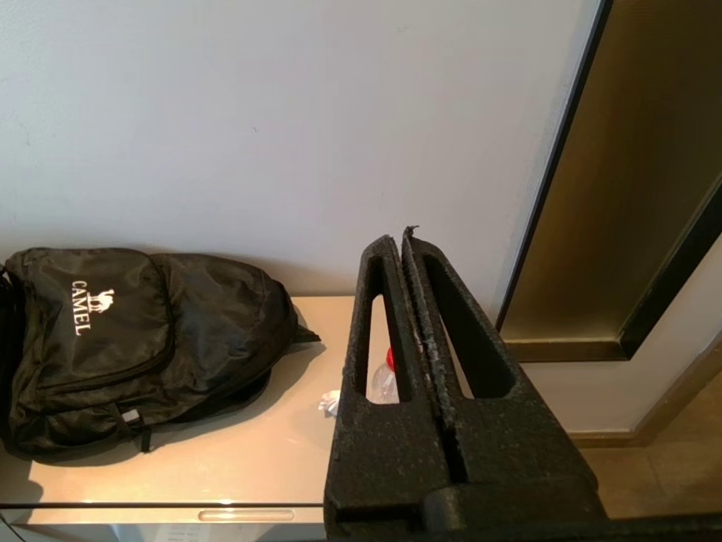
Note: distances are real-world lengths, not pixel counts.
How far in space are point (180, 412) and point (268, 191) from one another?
12.14 inches

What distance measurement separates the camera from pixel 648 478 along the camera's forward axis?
133.5cm

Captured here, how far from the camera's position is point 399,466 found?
2.98 inches

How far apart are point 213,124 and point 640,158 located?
0.55 m

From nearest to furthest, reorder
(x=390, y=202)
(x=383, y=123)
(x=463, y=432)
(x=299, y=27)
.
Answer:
1. (x=463, y=432)
2. (x=299, y=27)
3. (x=383, y=123)
4. (x=390, y=202)

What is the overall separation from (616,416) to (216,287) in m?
1.09

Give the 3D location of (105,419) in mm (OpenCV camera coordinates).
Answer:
(-319, 185, 582)

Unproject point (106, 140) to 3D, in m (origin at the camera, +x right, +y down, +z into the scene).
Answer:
(-0.319, -0.163, 0.586)

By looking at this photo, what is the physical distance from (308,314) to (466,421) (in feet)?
2.25

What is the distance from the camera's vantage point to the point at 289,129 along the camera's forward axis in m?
0.58

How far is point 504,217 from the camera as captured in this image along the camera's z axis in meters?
0.70

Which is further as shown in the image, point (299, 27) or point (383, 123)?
point (383, 123)

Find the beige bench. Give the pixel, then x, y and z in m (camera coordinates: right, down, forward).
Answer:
(273, 445), at (-0.115, 0.228, 0.626)

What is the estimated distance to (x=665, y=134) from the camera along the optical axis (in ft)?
2.04

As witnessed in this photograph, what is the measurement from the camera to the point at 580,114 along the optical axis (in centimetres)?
57.9

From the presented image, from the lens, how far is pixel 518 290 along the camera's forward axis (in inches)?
32.70

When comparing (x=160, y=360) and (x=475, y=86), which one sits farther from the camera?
(x=160, y=360)

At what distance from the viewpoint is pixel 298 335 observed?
694 mm
